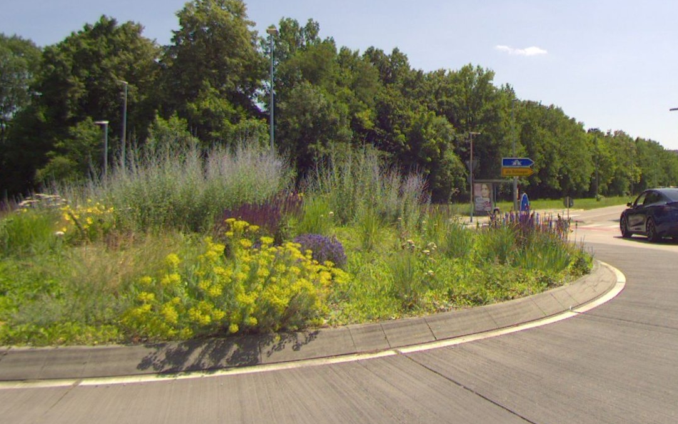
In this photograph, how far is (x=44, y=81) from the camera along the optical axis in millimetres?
55500

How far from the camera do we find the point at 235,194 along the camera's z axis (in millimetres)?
9559

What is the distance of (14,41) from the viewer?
65.1 meters

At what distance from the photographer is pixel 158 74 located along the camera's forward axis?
50748mm

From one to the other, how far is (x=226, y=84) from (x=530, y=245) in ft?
148

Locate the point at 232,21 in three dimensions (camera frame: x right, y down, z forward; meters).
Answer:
(-8.53, -14.91, 50.42)

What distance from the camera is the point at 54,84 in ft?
181

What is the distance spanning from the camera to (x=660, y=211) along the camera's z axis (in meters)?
16.5

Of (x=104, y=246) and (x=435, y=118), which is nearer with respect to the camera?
(x=104, y=246)

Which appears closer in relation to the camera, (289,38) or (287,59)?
(287,59)

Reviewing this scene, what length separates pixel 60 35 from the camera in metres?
59.8

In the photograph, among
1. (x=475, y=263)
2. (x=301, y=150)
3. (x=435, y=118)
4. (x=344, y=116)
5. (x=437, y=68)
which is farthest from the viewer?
(x=437, y=68)

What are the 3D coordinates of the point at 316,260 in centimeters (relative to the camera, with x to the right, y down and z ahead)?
(-22, 50, 682)

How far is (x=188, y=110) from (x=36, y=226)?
141 feet

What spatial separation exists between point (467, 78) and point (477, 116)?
4.33m

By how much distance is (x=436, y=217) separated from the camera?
10894mm

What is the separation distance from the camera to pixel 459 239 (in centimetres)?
885

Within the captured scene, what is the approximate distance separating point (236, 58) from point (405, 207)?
42.7 metres

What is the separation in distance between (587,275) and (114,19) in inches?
2341

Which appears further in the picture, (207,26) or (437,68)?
(437,68)

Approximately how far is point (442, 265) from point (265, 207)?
2.63 metres

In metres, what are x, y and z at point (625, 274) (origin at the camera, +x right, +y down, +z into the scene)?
(4.26, 0.91, 8.87)

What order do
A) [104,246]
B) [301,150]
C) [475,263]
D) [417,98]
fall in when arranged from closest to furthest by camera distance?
1. [104,246]
2. [475,263]
3. [301,150]
4. [417,98]
